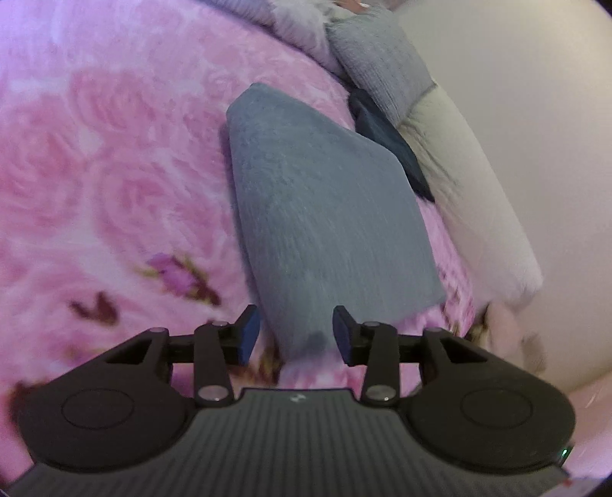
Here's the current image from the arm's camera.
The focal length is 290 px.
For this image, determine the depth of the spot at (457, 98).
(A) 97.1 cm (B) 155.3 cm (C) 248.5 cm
A

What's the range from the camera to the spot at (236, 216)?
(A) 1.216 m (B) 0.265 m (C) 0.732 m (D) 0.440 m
B

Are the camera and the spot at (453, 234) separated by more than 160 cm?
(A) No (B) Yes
A

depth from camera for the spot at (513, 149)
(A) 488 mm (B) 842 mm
B

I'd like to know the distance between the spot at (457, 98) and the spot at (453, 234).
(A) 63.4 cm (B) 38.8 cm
A

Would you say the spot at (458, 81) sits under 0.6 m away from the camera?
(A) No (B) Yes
A

